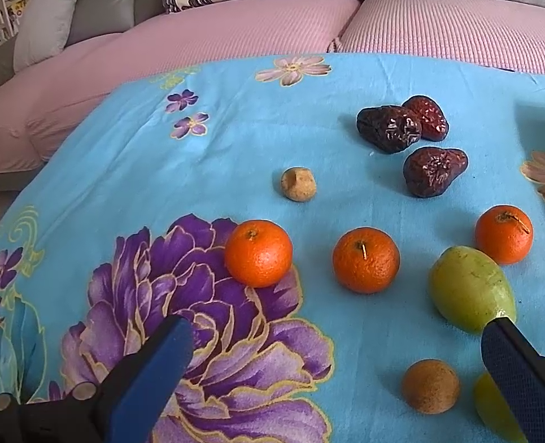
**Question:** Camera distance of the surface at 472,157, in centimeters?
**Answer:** It's 23.4 centimeters away.

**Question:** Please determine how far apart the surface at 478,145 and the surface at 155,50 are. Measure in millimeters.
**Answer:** Around 603 millimeters, point to point.

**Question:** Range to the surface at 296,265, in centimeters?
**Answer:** It's about 20.1 centimeters away.

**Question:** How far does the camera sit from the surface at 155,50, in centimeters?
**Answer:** 59.7 centimeters, roughly.

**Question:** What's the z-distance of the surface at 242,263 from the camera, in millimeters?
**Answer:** The surface at 242,263 sits about 184 millimeters away.

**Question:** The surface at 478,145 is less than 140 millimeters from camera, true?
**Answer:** no

